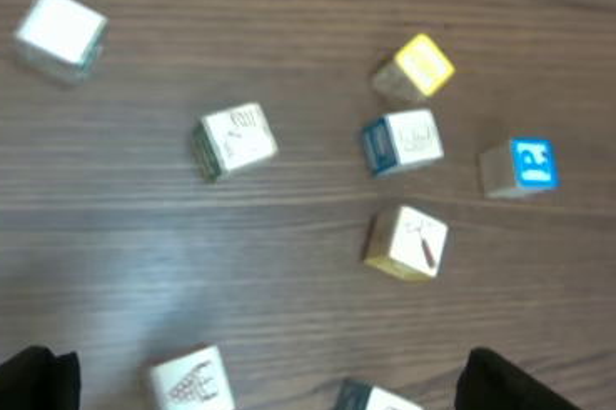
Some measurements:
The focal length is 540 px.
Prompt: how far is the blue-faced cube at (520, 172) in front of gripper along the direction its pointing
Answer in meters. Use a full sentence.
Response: Along the gripper's pointing direction, the blue-faced cube at (520, 172) lies ahead of the fingertips by 0.228 meters.

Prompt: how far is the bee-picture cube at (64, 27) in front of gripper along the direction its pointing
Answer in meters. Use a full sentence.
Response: Along the gripper's pointing direction, the bee-picture cube at (64, 27) lies ahead of the fingertips by 0.202 meters.

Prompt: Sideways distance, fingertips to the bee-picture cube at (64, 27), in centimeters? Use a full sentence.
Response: Taken left-right from the claw, the bee-picture cube at (64, 27) is located 8.8 centimeters to the left.

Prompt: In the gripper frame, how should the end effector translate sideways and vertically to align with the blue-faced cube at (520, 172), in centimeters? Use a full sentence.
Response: To line the gripper up with the blue-faced cube at (520, 172) in its own frame, it should move 16.6 centimeters to the right and 6.3 centimeters down.

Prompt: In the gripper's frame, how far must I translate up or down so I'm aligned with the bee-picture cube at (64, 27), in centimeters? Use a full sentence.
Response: The TCP, moving up or down in the gripper's own frame to center on the bee-picture cube at (64, 27), needs to go 2.6 centimeters up.

